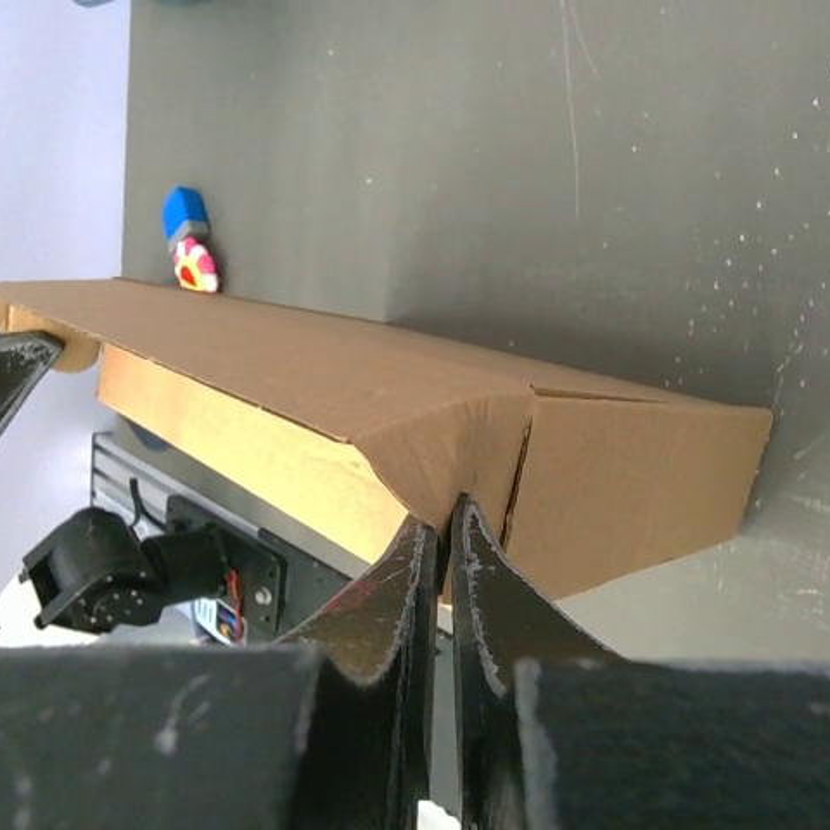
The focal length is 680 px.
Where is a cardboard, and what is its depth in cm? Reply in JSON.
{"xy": [358, 424], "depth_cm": 13.2}
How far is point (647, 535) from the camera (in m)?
0.237
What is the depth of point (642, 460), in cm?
21.5
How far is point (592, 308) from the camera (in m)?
0.358
